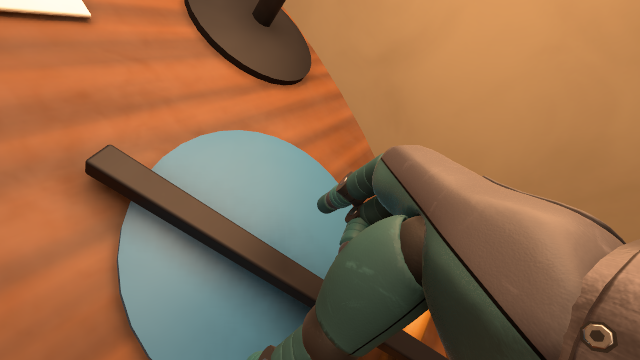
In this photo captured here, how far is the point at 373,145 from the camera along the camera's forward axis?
1409 mm

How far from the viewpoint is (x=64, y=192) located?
159mm

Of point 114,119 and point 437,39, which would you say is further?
point 437,39

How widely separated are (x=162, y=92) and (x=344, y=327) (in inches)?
8.85

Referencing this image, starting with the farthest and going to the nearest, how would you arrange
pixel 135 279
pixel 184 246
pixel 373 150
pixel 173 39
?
pixel 373 150 → pixel 173 39 → pixel 184 246 → pixel 135 279

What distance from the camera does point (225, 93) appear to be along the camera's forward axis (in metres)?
0.267

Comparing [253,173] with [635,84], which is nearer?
[253,173]

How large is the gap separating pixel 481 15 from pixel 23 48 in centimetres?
120.8

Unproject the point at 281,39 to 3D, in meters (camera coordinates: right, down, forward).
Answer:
(-0.046, -0.168, 0.337)

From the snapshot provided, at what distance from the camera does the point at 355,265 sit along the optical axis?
8.4 cm

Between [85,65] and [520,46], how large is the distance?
1.205 meters

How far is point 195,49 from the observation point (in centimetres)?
26.8

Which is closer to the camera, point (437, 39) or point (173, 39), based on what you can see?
point (173, 39)

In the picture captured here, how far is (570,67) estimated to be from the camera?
92.1 centimetres

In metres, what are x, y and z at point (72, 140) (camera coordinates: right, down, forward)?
(-0.151, -0.024, 0.172)

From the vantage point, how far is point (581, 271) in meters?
0.048

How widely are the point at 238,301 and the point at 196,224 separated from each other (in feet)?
0.188

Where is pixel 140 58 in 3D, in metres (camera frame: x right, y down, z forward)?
(-0.144, -0.098, 0.227)

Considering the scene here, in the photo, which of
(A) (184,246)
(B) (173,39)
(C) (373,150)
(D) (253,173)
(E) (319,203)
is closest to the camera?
(A) (184,246)

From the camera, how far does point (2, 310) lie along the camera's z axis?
4.97 inches

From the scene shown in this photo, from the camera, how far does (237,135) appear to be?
245mm

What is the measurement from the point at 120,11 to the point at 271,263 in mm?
242
